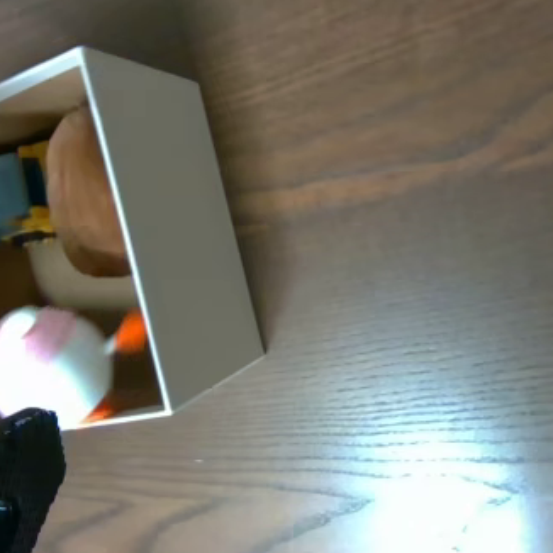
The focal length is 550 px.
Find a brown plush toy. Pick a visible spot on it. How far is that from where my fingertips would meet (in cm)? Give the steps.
Where the fingertips would meet: pixel (314, 459), depth: about 9.5 cm
Brown plush toy: pixel (77, 182), depth: about 30.1 cm
Forward = object depth - fingertip depth = 30.1 - 9.5 = 20.6 cm
Right of the fingertips: about -13.1 cm
Down from the fingertips: about -7.6 cm
Distance = sqrt(forward^2 + right^2 + down^2) = sqrt(20.6^2 + (-13.1)^2 + (-7.6)^2) = 25.6 cm
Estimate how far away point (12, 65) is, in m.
0.419
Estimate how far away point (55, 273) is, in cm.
42.3
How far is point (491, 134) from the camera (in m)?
0.300
